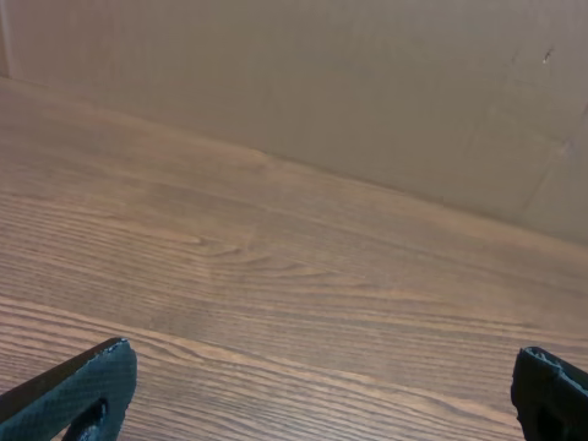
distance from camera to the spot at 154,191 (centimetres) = 45.1
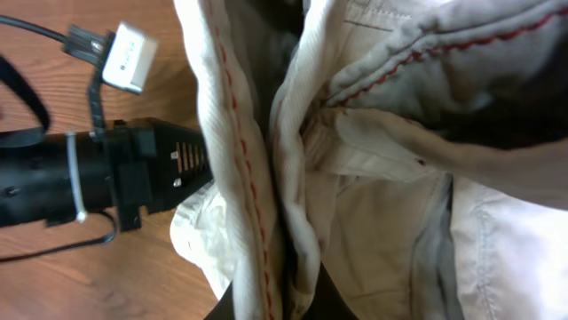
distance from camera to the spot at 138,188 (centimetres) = 18.0
